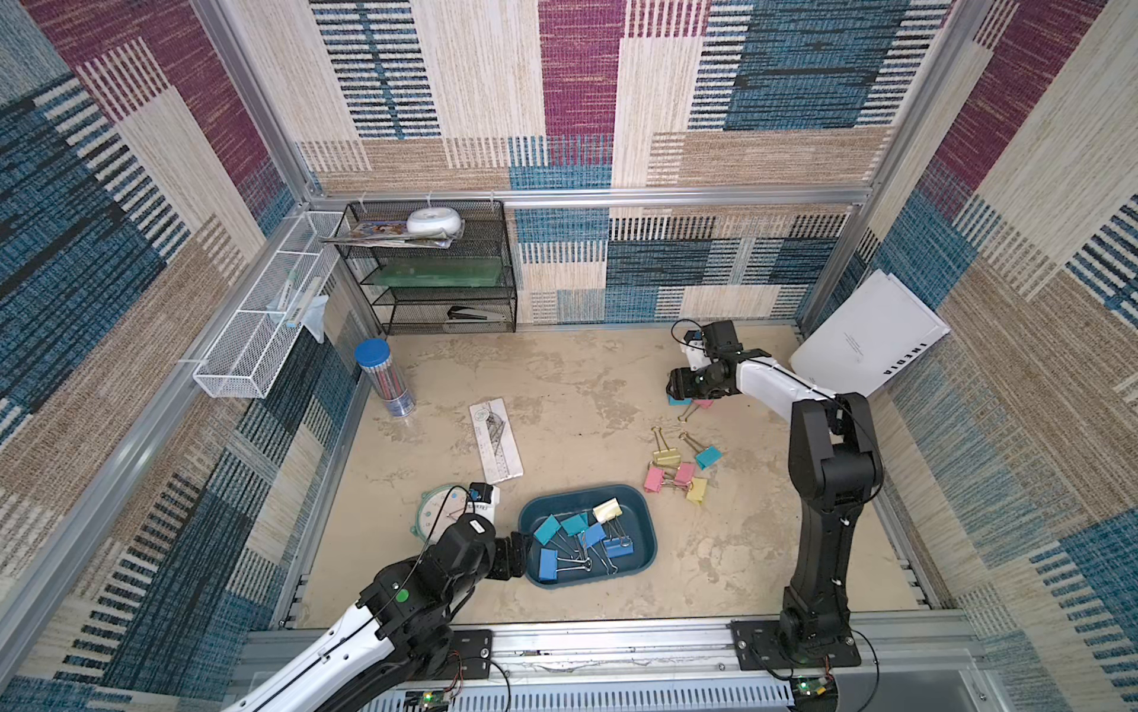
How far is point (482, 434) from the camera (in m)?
1.02
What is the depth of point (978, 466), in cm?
74.6
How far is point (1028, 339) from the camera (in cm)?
65.6
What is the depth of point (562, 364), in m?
1.15
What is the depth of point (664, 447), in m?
0.99
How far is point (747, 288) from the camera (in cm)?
119.3
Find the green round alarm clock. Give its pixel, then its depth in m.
(437, 505), 0.892 m
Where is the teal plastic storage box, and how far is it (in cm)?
(575, 535), 85.5 cm
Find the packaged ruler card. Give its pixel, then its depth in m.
(501, 461), 0.972 m
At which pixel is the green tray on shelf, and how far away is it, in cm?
(473, 270), 107.9 cm
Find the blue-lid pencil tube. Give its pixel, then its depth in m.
(374, 356), 0.915 m
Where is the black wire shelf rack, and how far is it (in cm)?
(419, 264), 106.6 cm
